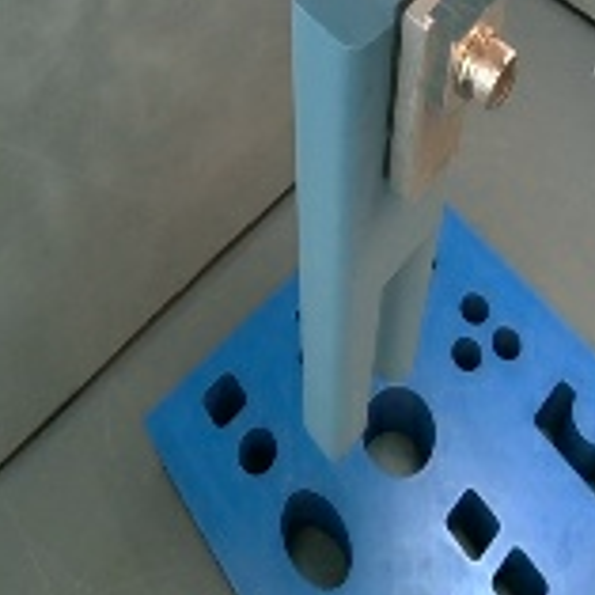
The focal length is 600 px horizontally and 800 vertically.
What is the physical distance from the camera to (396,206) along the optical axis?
6.18 inches

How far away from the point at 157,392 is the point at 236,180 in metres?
0.135

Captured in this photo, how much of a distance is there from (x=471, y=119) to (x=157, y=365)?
31.0cm

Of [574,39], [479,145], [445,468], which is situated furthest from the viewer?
[574,39]

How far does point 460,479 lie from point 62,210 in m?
0.289

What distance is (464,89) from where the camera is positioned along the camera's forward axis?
0.111 metres

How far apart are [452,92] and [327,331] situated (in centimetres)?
7.9

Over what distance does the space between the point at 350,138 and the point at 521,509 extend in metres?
0.255

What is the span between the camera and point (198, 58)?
1.463 ft

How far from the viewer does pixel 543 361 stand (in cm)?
36.0

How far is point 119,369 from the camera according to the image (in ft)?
1.441

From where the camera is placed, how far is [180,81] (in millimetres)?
440

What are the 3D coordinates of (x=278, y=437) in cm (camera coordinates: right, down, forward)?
(-1.0, 6.1, 35.4)

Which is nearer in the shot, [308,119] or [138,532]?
[308,119]

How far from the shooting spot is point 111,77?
0.419 m

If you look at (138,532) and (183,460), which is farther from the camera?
(138,532)

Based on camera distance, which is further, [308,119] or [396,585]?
[396,585]

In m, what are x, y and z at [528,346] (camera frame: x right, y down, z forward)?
(0.145, 0.023, 0.365)

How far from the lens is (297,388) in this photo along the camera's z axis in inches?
14.43

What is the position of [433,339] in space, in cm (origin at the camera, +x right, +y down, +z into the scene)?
(8.7, 2.0, 37.3)

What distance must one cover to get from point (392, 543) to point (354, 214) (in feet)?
0.713

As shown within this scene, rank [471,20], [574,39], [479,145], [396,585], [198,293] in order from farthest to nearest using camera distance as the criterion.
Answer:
[574,39], [479,145], [198,293], [396,585], [471,20]

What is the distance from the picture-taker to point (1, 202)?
1.294 ft
